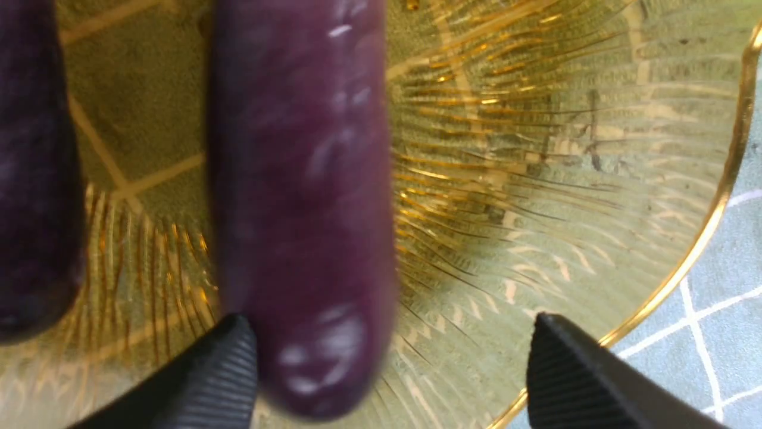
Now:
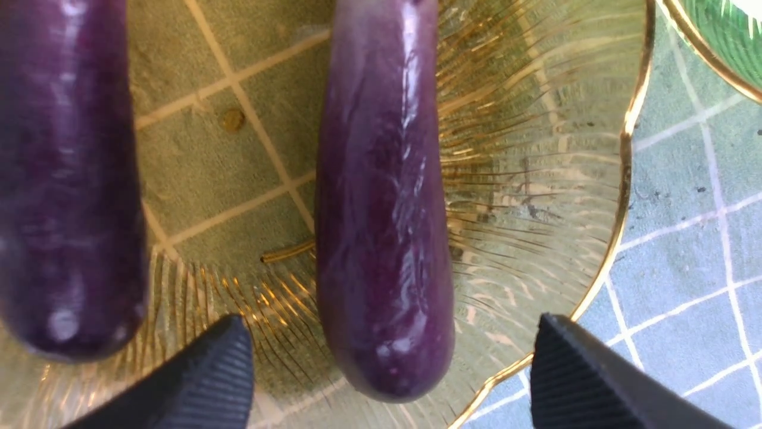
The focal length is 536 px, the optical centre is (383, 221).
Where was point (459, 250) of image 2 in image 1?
[501, 210]
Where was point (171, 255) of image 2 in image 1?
[133, 207]
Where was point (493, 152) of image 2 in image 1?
[553, 83]
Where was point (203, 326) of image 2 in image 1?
[177, 300]
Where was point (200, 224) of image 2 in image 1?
[171, 167]
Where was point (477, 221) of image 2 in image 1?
[526, 174]
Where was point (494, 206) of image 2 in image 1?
[549, 154]
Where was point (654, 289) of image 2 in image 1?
[731, 266]
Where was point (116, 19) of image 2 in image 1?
out of view
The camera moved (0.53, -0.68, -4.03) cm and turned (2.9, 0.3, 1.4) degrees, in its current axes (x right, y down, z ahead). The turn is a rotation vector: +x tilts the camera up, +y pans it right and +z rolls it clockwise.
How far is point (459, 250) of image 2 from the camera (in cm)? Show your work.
Same point in image 1: (501, 210)
Lens distortion: small
Corrected for the turn = (501, 210) rotated by (-2.9, -0.3, -1.4) degrees = (498, 234)
Parallax in x = 498 - 459 = 39 px
Pixels from centre = 498 - 383 = 115 px
Depth = (focal length * move right - pixels from centre * move ahead) / parallax = (536 * 0.53 - 115 * (-4.03)) / 39 = (284.08 - (-463.45)) / 39 = 747.53 / 39 = 19.2 cm
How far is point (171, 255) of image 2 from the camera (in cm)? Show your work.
Same point in image 1: (133, 207)
Lens distortion: small
Corrected for the turn = (133, 207) rotated by (-2.9, -0.3, -1.4) degrees = (130, 240)
Parallax in x = 130 - 171 = -41 px
Pixels from centre = 130 - 383 = -253 px
Depth = (focal length * move right - pixels from centre * move ahead) / parallax = (536 * 0.53 - (-253) * (-4.03)) / (-41) = (284.08 - 1019.59) / (-41) = -735.51 / (-41) = 17.9 cm
